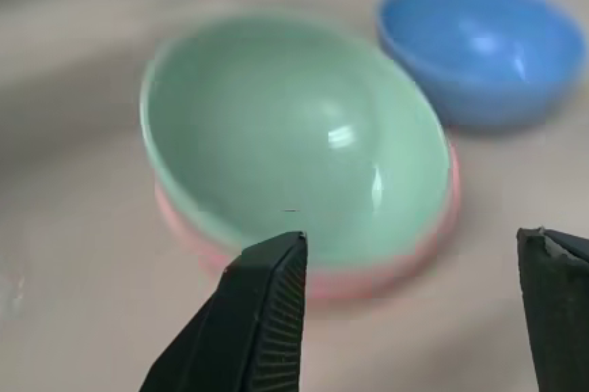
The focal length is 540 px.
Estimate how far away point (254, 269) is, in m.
0.076
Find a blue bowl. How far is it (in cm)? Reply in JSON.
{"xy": [494, 54], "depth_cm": 39.3}
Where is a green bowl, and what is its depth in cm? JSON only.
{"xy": [282, 125], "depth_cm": 27.0}
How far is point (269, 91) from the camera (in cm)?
26.6
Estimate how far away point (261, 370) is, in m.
0.064
